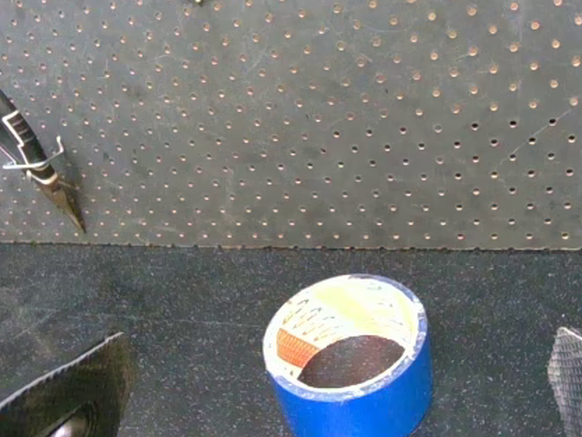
How far is the blue tape roll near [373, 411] beyond where the jaws currently end, along the gripper axis?
0.073 metres
Given the wrist camera frame, should the end effector be moved up or down to point directly at the blue tape roll?
down
In this wrist-cam shot, is the blue tape roll right of the fingers?
yep
